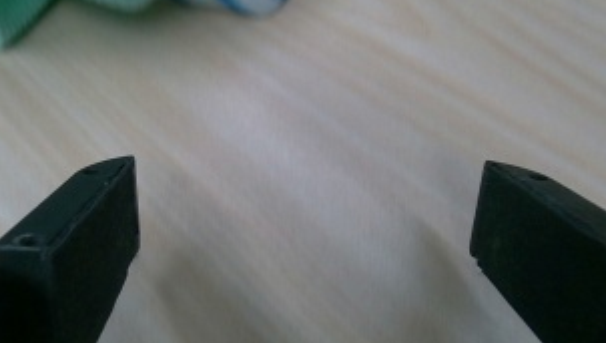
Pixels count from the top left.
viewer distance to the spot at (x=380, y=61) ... 14.1 cm
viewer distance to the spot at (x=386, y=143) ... 12.9 cm
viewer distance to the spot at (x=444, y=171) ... 12.7 cm
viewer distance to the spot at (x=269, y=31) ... 14.3 cm
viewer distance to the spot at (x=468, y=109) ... 13.5 cm
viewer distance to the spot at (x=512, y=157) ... 13.0 cm
